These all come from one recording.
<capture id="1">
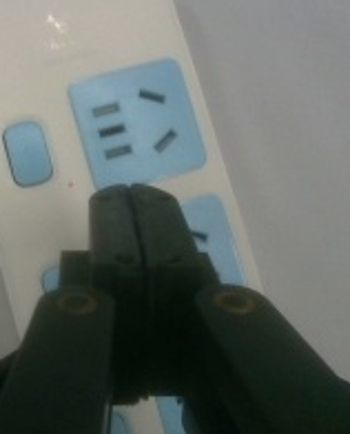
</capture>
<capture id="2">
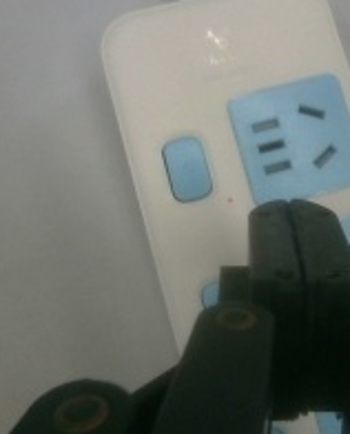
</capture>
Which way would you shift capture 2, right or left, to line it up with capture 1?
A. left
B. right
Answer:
A. left
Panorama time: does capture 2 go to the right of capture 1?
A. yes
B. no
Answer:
B. no
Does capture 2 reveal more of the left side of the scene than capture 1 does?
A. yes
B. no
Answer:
A. yes
